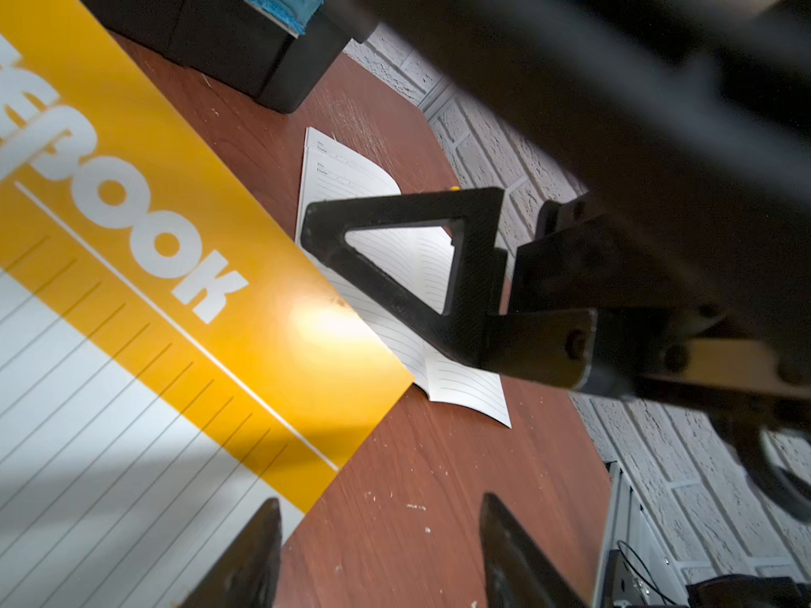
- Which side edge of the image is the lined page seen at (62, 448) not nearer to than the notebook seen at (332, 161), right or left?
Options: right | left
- right
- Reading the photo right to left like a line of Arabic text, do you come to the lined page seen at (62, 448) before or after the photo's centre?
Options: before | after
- after
